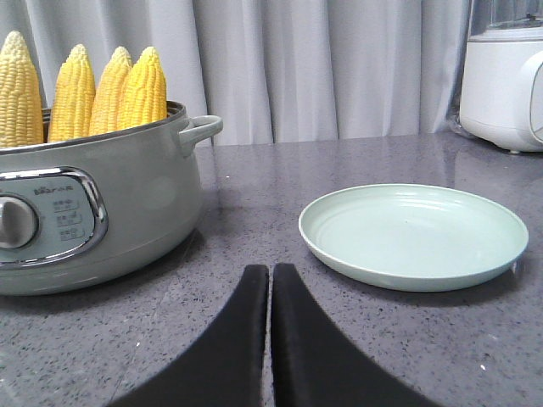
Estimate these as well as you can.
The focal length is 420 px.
Q1. With the picture turned half a revolution, where would the gripper lie relative to the corn, left or right?
A1. Left

Q2. Imagine arms parked at each side of the frame. Which arm, right or left, would need to stretch less to reach the pot @ (95, 207)?
A2. Left

